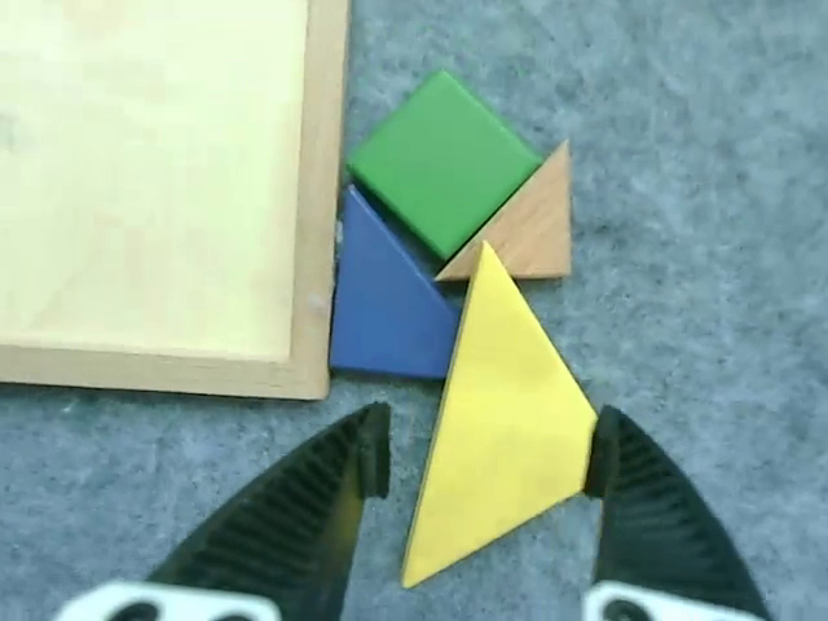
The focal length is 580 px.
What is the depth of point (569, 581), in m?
0.162
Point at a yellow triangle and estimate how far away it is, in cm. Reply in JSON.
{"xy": [506, 414], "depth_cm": 15.0}
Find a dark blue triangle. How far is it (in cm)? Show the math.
Position in the image: (382, 312)
Edges: (337, 277), (436, 286)
Size in pixels = √((436 - 337)² + (286 - 277)²) = 99 px
True size ≈ 2.6 cm
Depth = focal length · true size / size in pixels = 580 · 2.6 / 99 = 15.2 cm
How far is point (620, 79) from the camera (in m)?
0.153
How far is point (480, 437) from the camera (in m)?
0.152
